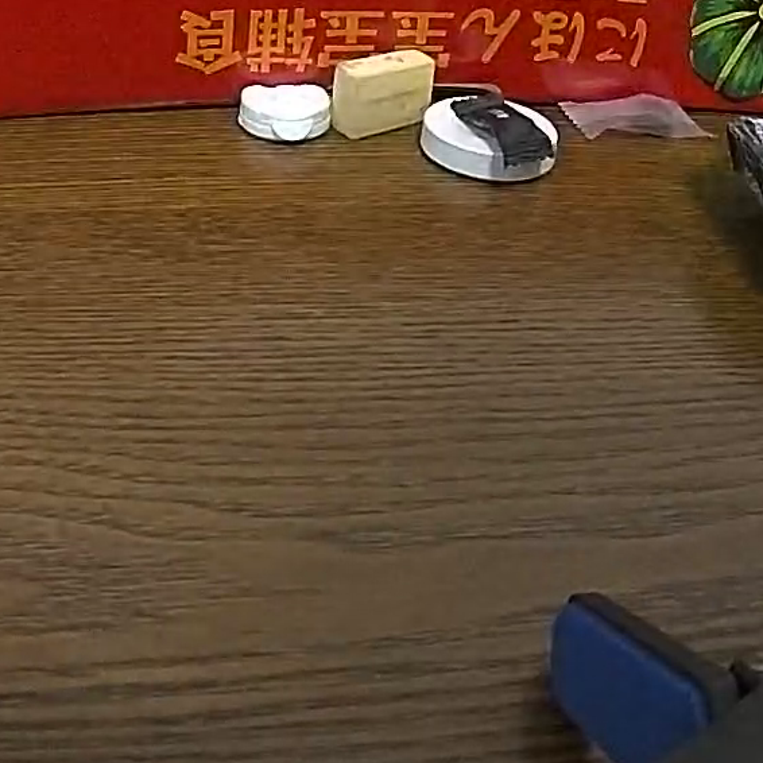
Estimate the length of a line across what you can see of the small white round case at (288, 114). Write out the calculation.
Actual size: about 2.7 cm
Endpoints: (237, 114), (330, 114)
Apparent size = 330 - 237 = 93 px
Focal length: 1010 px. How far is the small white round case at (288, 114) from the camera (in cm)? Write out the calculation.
Depth = focal length * actual size / apparent size = 1010 * 2.7 / 93 = 29.3 cm
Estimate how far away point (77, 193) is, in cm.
27.1
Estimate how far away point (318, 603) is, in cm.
16.5
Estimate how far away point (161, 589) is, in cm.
16.7
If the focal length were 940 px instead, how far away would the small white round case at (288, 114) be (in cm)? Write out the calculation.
Depth = focal length * actual size / apparent size = 940 * 2.7 / 93 = 27.3 cm
